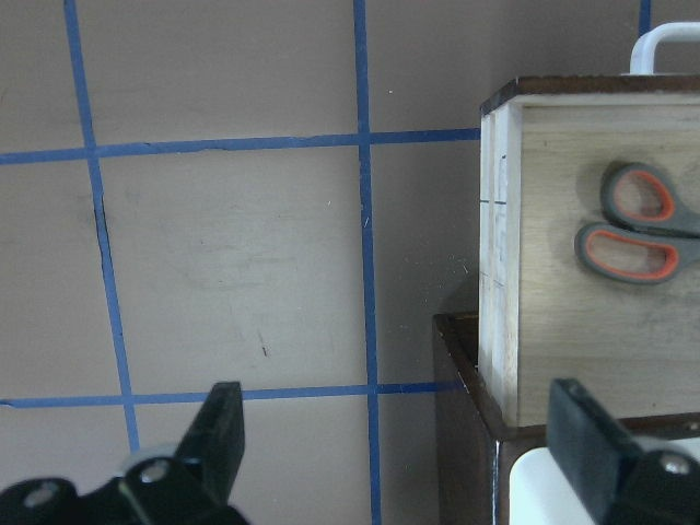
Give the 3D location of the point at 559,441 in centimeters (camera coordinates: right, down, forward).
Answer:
(5.3, 4.7, 13.4)

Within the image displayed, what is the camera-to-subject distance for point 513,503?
0.921ft

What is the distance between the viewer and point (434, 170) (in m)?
0.45

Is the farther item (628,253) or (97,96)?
(97,96)

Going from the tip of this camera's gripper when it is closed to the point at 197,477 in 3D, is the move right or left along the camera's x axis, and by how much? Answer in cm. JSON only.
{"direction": "left", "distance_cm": 4.5}

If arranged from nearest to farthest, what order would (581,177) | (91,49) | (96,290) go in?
(581,177) → (91,49) → (96,290)

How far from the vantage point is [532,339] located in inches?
13.77

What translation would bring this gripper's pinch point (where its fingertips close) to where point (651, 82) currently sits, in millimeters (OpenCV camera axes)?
(141, -132, 107)

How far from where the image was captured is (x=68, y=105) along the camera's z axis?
0.44 m

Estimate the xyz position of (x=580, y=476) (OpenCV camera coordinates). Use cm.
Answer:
(5.3, 5.1, 12.1)

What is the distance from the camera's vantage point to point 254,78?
43.4 centimetres

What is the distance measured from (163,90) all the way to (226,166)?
3.22 inches

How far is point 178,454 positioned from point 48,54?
446 millimetres

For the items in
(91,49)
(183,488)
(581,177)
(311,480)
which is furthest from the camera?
(311,480)

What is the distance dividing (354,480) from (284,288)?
21.0 centimetres

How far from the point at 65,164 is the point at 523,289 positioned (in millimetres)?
397

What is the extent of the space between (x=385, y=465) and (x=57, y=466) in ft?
1.08

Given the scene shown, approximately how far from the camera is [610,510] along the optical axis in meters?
0.08

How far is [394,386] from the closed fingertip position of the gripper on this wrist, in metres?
0.34

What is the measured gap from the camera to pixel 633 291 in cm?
34.6

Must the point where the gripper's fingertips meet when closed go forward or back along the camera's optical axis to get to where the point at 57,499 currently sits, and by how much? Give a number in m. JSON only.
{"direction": "back", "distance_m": 0.068}

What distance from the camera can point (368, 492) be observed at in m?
0.52

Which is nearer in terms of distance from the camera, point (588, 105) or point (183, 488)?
point (183, 488)

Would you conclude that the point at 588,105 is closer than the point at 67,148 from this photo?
Yes

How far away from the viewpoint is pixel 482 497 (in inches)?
12.53

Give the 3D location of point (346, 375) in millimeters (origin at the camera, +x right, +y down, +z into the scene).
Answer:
(-12, 110, 491)

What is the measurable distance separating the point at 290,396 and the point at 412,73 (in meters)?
0.32
